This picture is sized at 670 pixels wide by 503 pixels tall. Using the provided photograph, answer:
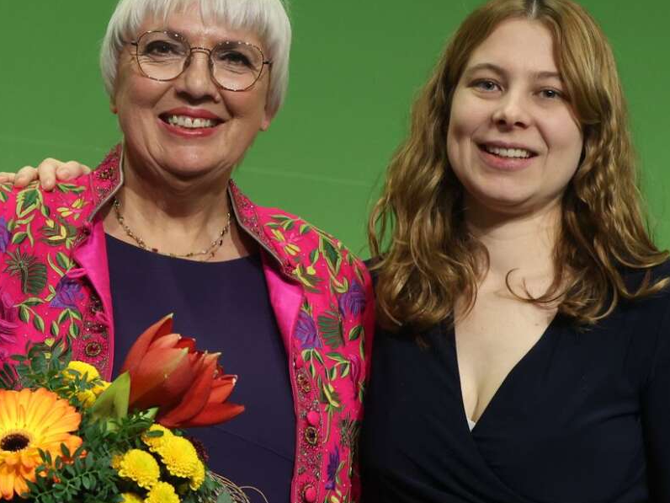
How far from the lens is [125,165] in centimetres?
214

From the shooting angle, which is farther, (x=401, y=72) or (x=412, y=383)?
(x=401, y=72)

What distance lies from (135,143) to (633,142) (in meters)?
0.69

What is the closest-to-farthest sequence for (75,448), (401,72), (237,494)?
(75,448) < (237,494) < (401,72)

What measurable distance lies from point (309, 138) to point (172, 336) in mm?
1871

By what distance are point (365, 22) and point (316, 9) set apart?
4.7 inches

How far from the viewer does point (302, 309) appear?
2078 mm

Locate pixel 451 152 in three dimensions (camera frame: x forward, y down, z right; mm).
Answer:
(2166, -138, 161)

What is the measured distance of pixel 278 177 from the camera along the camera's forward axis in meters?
3.36

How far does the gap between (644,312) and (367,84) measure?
4.96ft

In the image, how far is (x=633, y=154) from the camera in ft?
7.09

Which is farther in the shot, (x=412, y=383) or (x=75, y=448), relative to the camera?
(x=412, y=383)

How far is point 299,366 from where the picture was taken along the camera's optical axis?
2.02 m

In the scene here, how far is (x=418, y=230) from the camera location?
218cm

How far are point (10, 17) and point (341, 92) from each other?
2.48 feet

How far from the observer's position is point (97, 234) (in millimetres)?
2009

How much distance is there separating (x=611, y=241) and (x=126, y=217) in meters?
0.66

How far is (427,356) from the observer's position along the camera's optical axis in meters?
2.08

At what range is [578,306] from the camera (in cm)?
204

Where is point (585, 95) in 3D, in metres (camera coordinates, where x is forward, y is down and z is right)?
(2.10, -0.21, 0.33)

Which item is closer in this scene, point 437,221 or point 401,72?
point 437,221

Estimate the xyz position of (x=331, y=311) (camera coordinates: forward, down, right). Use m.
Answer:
(2.11, 0.08, -0.01)

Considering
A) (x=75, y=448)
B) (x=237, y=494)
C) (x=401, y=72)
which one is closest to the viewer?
(x=75, y=448)
